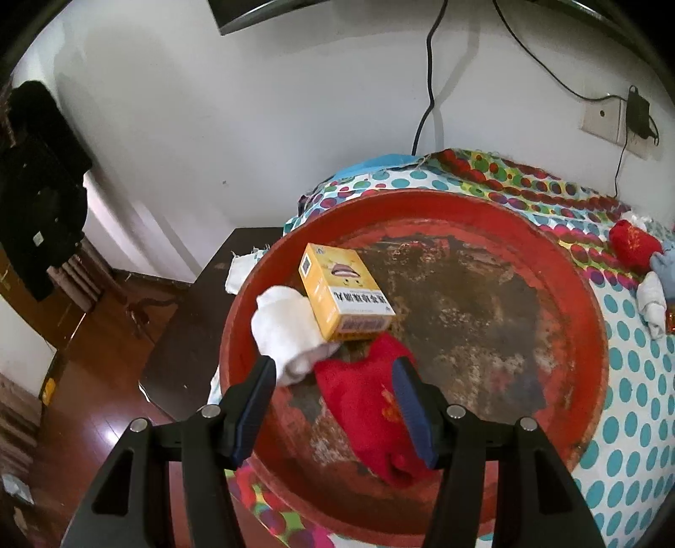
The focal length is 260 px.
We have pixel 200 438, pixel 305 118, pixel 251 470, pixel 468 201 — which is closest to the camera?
pixel 200 438

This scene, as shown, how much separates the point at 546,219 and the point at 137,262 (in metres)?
1.868

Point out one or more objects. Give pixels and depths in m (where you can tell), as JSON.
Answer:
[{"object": "red tray", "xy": [591, 337]}, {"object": "white sock", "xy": [287, 332], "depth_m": 0.181}, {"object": "yellow box", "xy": [344, 290], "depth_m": 0.192}, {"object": "red sock", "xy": [367, 404], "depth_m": 0.130}]

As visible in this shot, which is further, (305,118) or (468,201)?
(305,118)

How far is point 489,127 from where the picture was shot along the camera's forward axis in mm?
282

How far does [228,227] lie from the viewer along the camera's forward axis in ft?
2.322

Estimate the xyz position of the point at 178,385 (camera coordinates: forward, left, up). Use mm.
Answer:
(395, 287, -176)

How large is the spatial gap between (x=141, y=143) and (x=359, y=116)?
65.2cm

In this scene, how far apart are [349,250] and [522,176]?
1.057 feet

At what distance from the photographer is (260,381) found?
95 millimetres

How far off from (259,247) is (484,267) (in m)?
0.493

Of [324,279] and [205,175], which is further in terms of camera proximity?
[205,175]

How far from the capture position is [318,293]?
201 mm

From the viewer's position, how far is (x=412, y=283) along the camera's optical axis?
0.239 metres

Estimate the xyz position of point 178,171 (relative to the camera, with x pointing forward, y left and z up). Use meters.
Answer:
(0.578, 0.436, 0.337)

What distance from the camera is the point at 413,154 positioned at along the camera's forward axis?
359 mm

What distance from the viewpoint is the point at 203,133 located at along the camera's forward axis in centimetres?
45.9

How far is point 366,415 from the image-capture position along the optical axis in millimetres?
125
